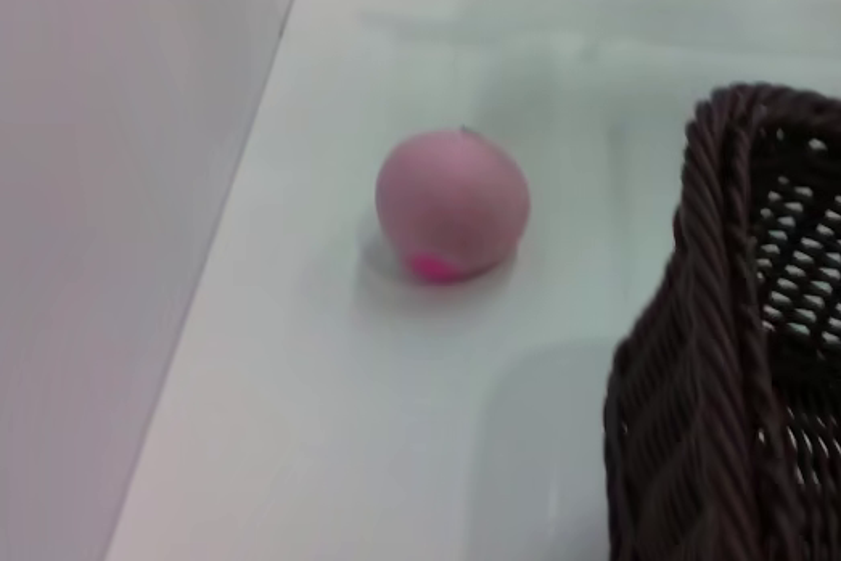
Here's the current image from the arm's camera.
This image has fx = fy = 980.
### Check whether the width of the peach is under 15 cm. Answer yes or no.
yes

